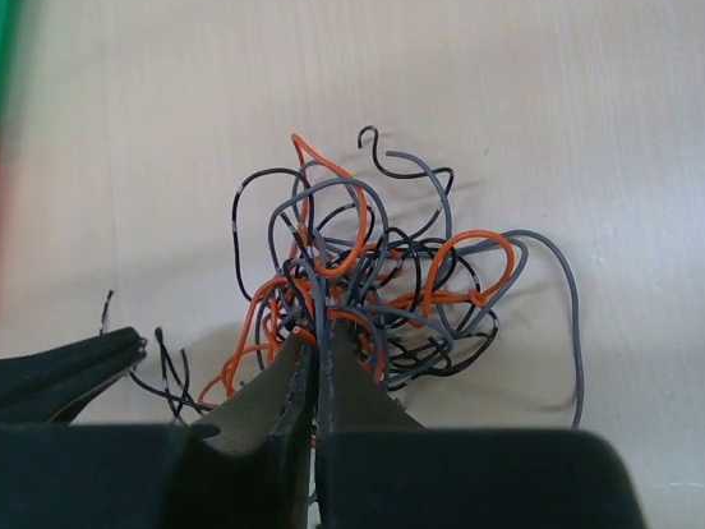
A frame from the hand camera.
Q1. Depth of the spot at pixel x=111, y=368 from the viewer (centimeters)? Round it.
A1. 18 cm

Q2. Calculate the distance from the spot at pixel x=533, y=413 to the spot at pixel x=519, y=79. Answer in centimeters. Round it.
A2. 12 cm

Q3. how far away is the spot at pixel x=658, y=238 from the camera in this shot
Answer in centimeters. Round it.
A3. 16 cm

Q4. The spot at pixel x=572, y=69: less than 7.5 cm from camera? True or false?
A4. false

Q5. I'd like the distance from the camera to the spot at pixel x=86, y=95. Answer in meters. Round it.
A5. 0.26 m

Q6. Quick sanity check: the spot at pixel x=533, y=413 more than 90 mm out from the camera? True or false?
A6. true

